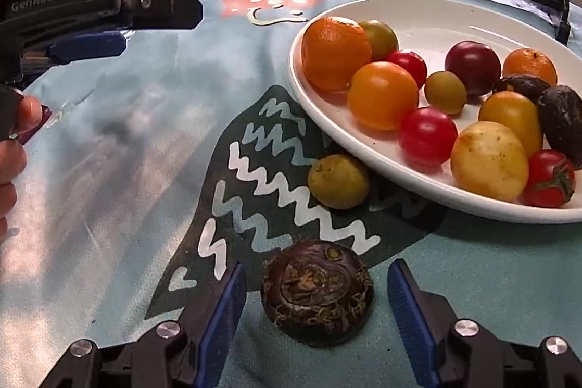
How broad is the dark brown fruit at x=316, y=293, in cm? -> 4.1
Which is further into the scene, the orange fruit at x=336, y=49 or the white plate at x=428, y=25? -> white plate
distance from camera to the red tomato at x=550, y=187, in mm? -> 115
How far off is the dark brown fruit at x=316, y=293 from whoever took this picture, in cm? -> 10.9
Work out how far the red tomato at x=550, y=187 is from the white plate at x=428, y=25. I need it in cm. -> 21.0
